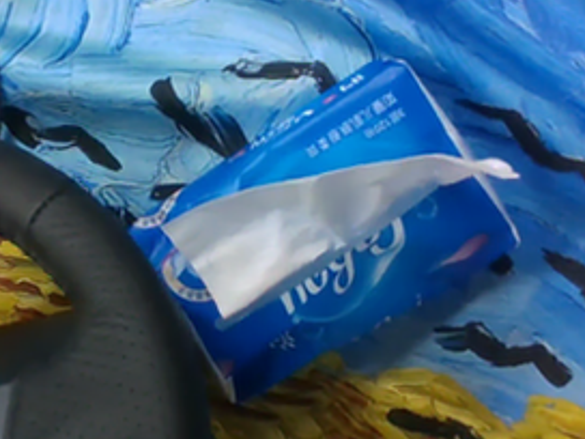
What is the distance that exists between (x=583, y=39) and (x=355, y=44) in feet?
0.326

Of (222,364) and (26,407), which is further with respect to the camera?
(222,364)

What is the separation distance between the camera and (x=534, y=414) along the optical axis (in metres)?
0.480

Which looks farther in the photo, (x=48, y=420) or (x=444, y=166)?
(x=444, y=166)

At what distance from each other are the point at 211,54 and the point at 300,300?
0.113m

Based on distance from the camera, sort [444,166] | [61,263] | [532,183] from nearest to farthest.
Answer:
[61,263]
[444,166]
[532,183]

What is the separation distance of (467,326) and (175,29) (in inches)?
7.55

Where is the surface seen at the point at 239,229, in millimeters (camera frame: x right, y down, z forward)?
(-21, 4, 381)

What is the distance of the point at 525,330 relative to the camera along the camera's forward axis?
1.545 ft

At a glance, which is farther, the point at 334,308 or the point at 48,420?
the point at 334,308

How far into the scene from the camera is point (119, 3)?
40.9 cm

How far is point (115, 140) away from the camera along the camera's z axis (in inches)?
16.50

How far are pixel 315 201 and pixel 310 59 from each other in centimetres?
7.9

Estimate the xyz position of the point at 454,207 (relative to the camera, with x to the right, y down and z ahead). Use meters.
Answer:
(0.064, -0.005, 0.401)

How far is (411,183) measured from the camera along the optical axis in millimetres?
385

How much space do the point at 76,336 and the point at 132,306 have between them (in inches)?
0.76

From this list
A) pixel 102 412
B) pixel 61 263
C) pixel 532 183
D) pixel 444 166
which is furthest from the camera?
pixel 532 183

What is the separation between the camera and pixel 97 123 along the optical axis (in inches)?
16.33

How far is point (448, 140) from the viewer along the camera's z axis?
15.85 inches

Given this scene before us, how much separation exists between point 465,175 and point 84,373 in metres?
0.187

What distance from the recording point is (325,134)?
395 millimetres

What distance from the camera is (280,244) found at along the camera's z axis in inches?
15.03

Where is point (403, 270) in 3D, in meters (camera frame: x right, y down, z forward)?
(0.045, 0.021, 0.404)
